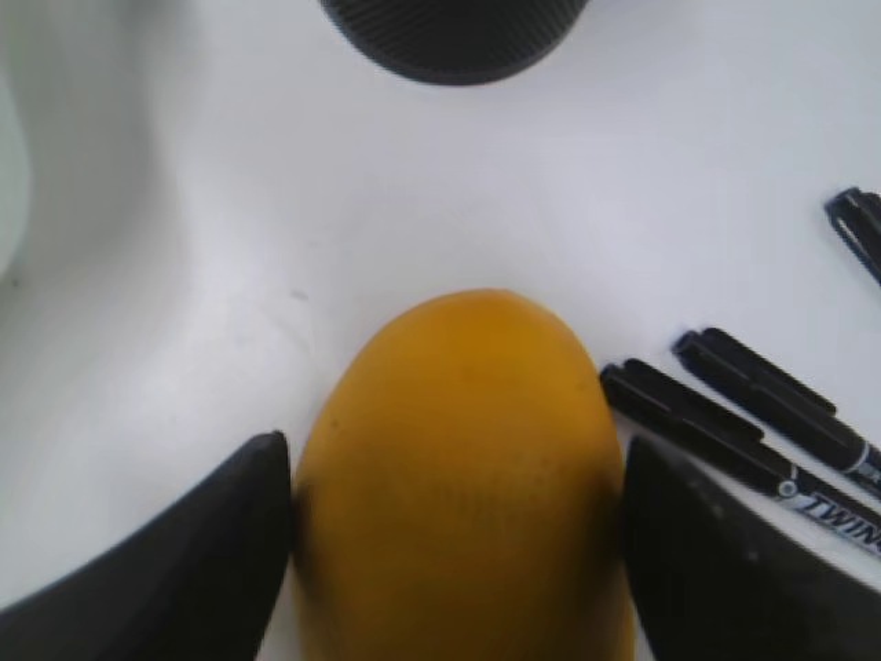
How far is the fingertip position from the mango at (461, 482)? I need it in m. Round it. 0.02 m.
